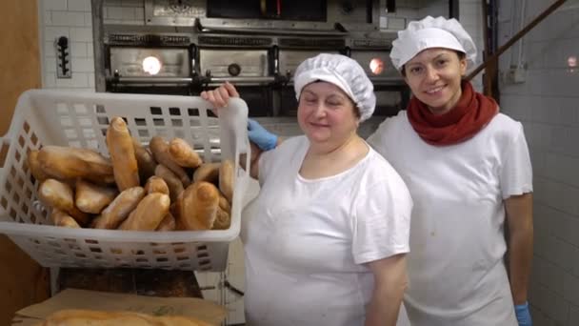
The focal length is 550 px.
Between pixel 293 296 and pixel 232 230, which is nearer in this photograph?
pixel 232 230

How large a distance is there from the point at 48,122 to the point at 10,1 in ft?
0.92

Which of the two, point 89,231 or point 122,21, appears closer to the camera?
point 89,231

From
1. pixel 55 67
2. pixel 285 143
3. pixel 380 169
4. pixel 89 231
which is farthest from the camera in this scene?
pixel 55 67

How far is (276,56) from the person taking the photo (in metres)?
2.89

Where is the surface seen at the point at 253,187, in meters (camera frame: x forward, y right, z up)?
(2.75, -0.18, -0.12)

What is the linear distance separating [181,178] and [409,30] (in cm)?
85

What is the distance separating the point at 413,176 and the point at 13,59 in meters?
1.10

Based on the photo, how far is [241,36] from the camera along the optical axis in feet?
9.34

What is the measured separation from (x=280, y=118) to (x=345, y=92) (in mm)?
1726

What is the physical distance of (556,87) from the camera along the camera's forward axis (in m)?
2.44

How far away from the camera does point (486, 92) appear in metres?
2.87

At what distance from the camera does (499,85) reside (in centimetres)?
288

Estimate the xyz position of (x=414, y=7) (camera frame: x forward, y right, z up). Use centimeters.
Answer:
(326, 75, 93)

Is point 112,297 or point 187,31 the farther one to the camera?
point 187,31

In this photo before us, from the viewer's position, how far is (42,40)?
238cm

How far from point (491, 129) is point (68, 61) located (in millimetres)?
1961

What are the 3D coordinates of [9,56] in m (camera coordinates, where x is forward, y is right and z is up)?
(1.20, -0.61, 0.23)

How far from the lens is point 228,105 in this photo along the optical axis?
1.16 metres

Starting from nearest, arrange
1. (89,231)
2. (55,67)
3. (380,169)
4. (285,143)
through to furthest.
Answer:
(89,231) < (380,169) < (285,143) < (55,67)

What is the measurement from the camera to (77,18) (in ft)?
8.52

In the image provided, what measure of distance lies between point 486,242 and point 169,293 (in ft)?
3.12

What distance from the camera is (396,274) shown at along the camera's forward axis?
1.20 meters
